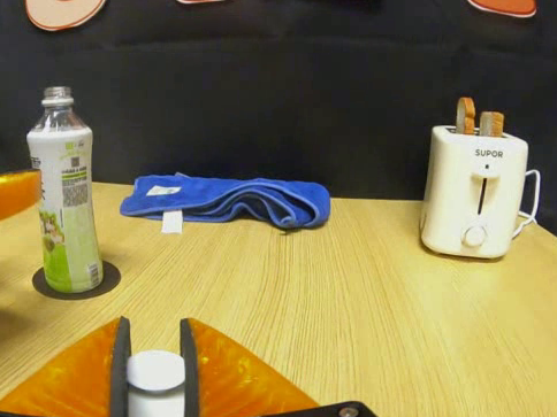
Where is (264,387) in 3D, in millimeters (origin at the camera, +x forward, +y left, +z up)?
(103, -1, -64)

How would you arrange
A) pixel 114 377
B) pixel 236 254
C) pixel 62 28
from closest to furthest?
1. pixel 114 377
2. pixel 236 254
3. pixel 62 28

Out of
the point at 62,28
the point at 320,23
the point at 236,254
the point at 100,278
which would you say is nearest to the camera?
the point at 100,278

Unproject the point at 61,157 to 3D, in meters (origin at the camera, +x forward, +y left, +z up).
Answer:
(0.249, 0.169, 0.044)

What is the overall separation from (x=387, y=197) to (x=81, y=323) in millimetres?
503

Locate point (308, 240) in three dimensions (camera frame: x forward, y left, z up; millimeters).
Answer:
(462, -40, -46)

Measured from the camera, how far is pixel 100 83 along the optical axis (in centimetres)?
58.1

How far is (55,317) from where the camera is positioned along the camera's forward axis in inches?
10.03

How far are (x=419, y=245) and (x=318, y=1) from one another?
416 millimetres

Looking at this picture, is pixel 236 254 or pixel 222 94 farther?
pixel 222 94

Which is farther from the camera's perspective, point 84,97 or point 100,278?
point 84,97

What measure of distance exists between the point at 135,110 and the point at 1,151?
0.40 meters

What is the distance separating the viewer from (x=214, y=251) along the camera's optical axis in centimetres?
42.0

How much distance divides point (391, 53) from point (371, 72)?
5.0cm

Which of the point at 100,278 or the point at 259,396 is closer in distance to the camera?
the point at 259,396

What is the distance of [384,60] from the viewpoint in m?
0.50

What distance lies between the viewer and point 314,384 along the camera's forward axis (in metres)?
0.22

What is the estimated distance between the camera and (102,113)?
603 millimetres

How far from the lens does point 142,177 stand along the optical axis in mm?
614

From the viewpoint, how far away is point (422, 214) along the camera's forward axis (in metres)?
0.49

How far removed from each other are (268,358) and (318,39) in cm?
48.9

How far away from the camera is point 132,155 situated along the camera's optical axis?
0.63 m

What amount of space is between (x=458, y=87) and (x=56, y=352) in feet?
2.03
